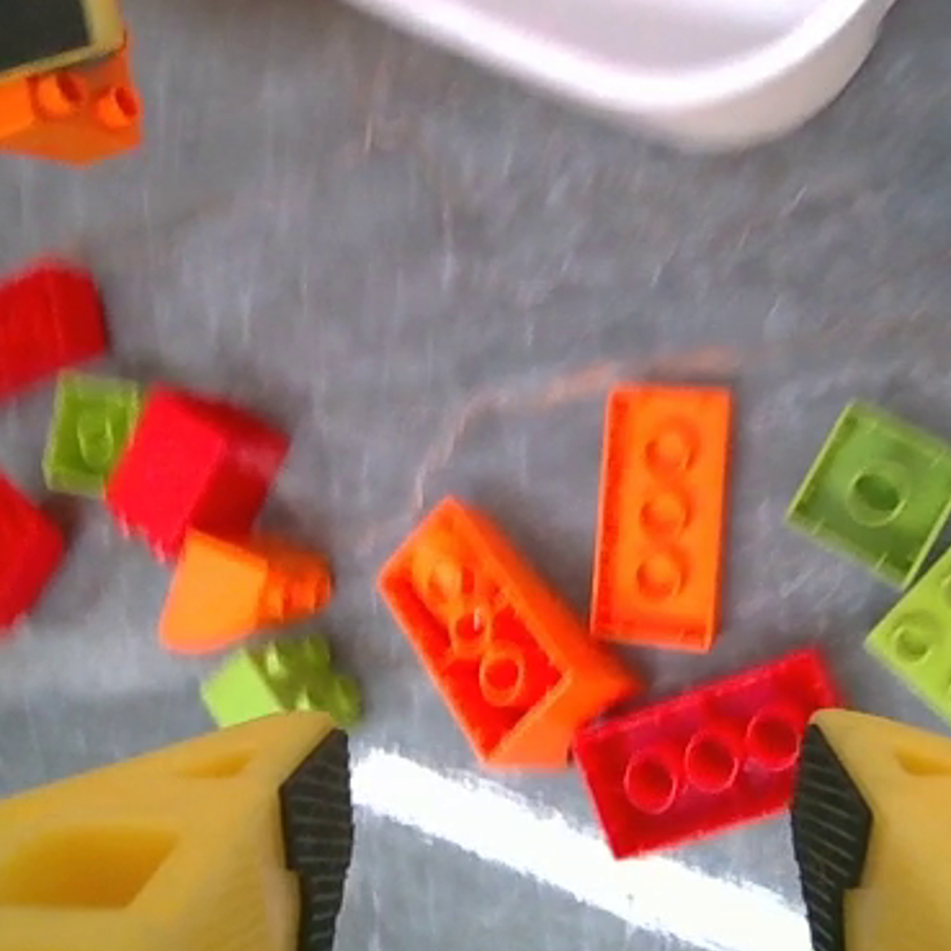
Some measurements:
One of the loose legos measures 34 mm across.
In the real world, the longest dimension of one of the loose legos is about 66 mm.
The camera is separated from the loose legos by 261 mm.
